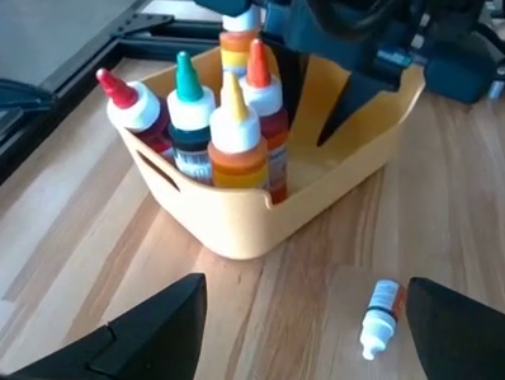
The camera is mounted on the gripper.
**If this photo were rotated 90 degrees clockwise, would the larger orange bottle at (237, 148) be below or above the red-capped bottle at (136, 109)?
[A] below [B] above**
A

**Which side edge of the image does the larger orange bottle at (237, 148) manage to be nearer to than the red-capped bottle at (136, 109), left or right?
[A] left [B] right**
B

